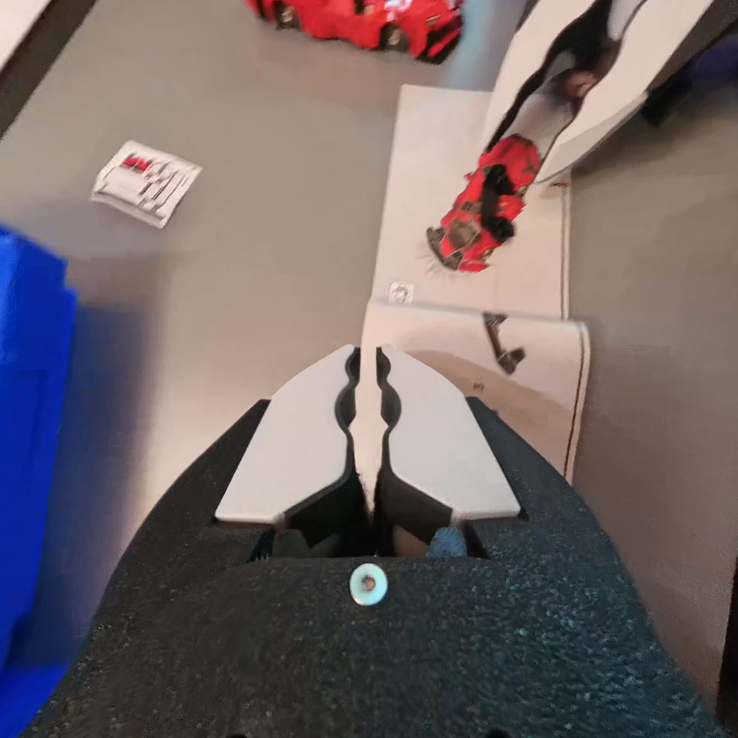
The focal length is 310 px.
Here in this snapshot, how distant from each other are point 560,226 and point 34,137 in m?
0.403

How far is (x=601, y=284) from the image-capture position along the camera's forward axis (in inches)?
7.95

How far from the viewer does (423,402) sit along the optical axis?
3.68 inches

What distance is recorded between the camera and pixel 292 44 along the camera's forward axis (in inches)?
9.85

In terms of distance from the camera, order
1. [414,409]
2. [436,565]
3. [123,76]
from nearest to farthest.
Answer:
[436,565]
[414,409]
[123,76]

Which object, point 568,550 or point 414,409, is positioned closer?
point 568,550

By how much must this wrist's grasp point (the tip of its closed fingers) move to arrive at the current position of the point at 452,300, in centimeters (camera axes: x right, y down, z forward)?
(5.5, -3.7, 5.9)

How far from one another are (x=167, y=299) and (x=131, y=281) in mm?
31

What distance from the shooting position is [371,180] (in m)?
0.224

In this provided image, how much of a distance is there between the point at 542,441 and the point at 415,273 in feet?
0.422

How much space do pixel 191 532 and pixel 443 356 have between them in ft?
0.477

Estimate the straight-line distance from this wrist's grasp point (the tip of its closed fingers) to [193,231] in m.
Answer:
0.172

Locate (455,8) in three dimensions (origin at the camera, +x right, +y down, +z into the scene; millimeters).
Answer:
(64, -267, 230)

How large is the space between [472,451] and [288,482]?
0.045 meters

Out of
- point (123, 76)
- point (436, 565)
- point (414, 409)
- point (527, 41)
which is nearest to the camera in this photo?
point (436, 565)

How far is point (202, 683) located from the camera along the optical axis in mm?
40

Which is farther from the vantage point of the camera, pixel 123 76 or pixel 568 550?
pixel 123 76

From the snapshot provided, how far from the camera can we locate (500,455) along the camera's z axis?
0.076 m

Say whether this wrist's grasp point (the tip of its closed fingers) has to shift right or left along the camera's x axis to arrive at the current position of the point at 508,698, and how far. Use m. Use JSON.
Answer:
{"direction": "right", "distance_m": 0.018}

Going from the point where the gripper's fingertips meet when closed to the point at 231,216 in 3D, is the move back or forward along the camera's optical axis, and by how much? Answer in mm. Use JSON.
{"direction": "forward", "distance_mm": 78}

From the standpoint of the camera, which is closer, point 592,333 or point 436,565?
point 436,565

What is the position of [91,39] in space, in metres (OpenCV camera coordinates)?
(-0.233, -0.276, 0.259)

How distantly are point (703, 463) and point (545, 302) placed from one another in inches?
5.02

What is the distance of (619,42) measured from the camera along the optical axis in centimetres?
15.7

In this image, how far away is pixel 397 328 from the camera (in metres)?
0.181

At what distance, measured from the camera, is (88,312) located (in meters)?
0.213

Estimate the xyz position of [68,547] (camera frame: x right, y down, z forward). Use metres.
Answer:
(-0.178, 0.106, 0.183)
